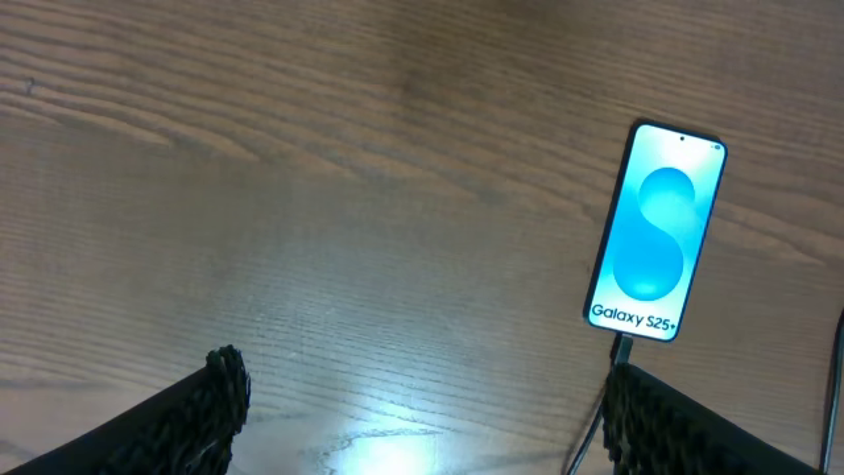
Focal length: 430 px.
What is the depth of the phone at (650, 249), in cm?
32.2
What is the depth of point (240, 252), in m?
0.31
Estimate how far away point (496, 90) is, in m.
0.31
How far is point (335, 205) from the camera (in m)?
0.31
